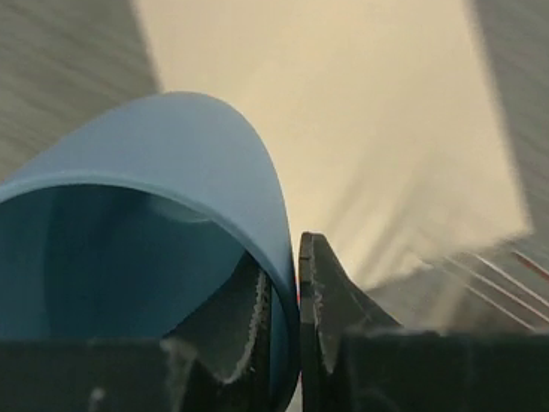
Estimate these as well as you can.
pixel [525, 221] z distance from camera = 18.2 in
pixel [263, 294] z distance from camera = 4.0 in
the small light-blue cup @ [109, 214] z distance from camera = 7.2 in
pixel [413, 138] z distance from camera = 16.7 in
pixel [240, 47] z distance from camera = 15.7 in
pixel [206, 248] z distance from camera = 7.5 in
